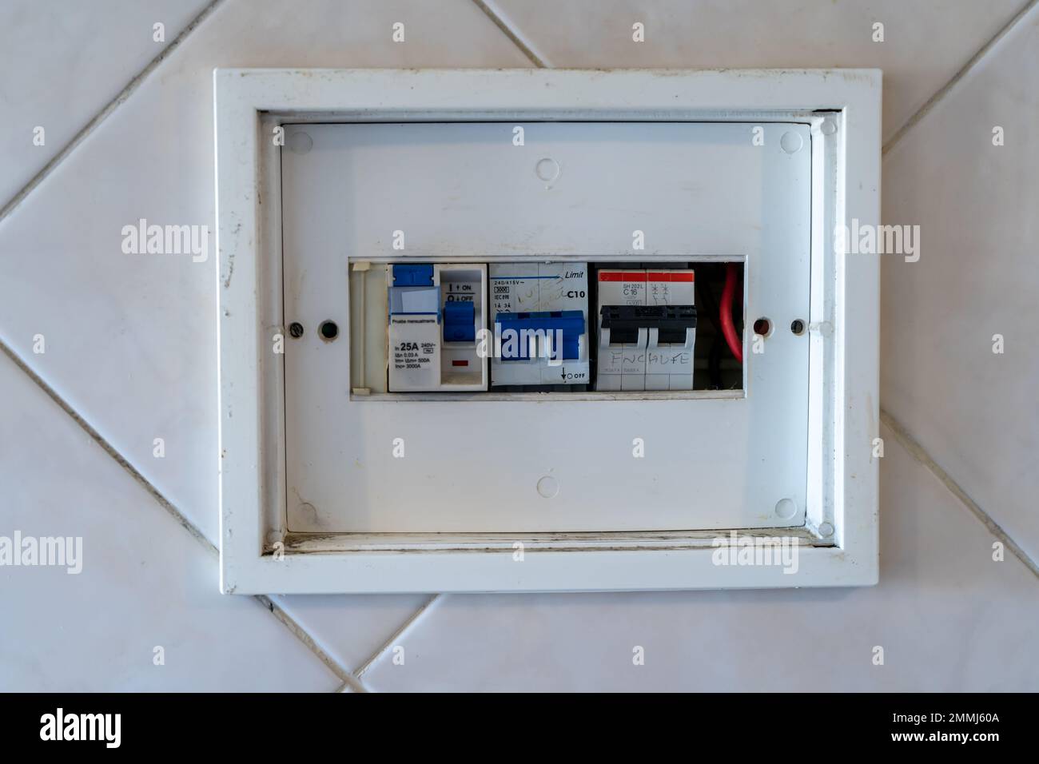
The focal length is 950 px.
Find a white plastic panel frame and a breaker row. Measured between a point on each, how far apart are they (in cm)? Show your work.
White plastic panel frame: at (547, 553), depth ≈ 33.1 cm
Breaker row: at (539, 327), depth ≈ 34.1 cm
Offset in the image plane ≈ 8.0 cm
Depth offset = 34.1 - 33.1 = 1.0 cm
Straight-line distance = sqrt(offset in the image plane^2 + depth offset^2) = sqrt(8.0^2 + 1.0^2) = 8.1 cm
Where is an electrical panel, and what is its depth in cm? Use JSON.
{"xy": [547, 329], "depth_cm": 34.2}
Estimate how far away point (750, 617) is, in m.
0.348
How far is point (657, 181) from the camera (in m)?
0.335
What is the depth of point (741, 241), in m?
0.338
